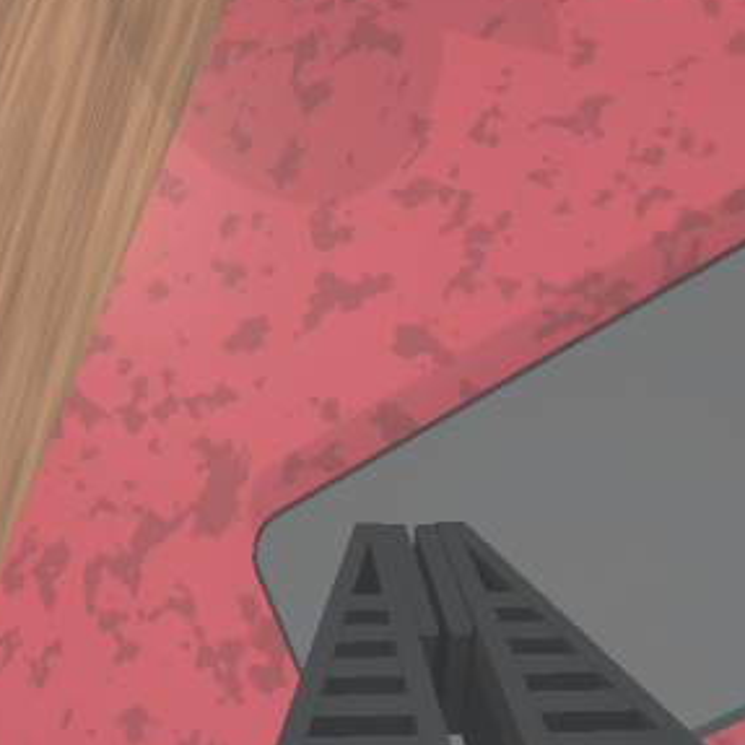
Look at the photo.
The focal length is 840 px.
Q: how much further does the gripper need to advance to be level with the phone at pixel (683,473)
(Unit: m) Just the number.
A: 0.053
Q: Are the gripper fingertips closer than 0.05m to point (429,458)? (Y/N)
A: N
